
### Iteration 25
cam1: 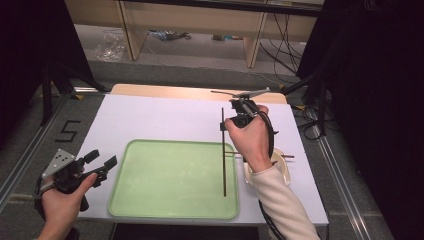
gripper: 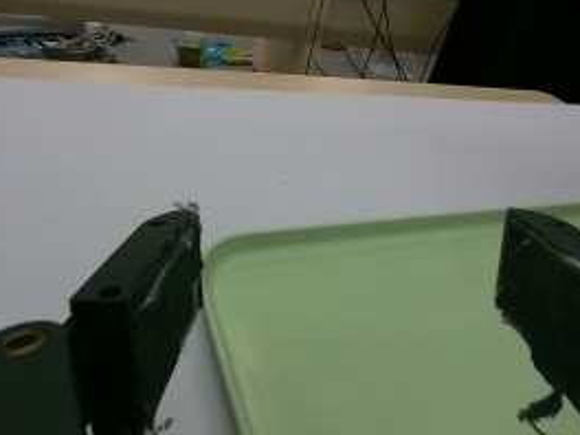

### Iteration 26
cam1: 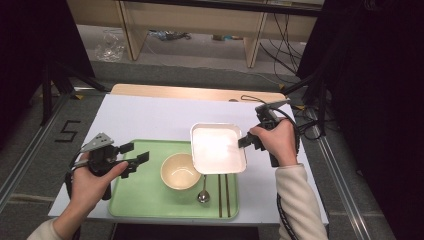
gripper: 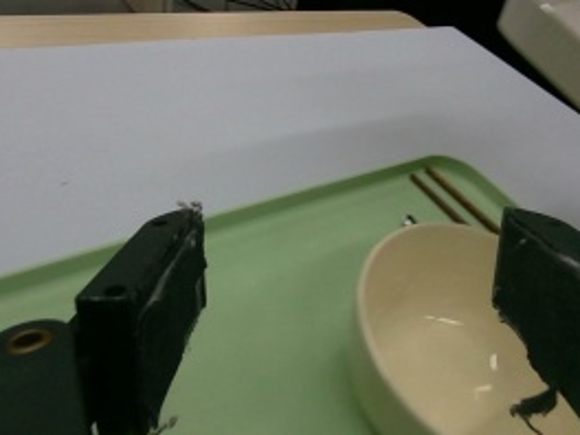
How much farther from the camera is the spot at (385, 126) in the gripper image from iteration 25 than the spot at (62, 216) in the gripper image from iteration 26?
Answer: 19.2 cm.
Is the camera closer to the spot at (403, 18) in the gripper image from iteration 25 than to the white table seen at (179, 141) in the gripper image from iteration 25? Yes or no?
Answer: No.
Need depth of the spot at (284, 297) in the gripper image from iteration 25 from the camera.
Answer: About 25.9 cm.
